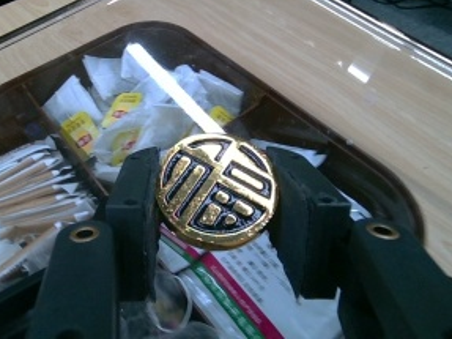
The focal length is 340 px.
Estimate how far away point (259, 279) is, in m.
0.169
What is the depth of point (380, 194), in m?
0.189
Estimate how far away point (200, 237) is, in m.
0.084
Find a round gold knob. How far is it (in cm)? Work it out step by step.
Location: (216, 191)
Edge pixels: (160, 186), (278, 197)
Span in the image = sqrt((278 - 160)**2 + (197 - 186)**2) = 119 px
True span ~ 3.1 cm
Distance from the camera = focal length * true span / span in the image = 340 * 3.1 / 119 = 8.9 cm
